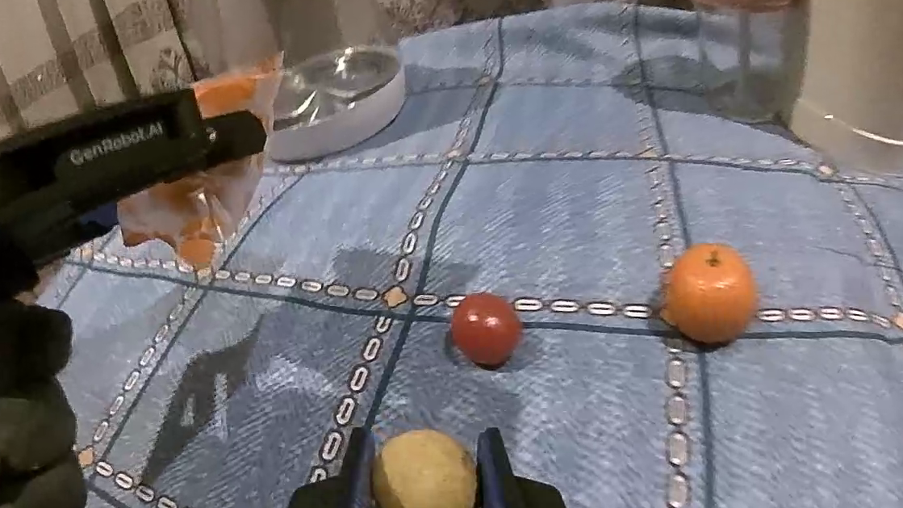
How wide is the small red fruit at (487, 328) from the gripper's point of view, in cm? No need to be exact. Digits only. 3
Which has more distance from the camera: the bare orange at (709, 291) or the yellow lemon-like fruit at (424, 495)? bare orange
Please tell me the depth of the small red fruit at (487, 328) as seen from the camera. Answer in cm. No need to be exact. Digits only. 19
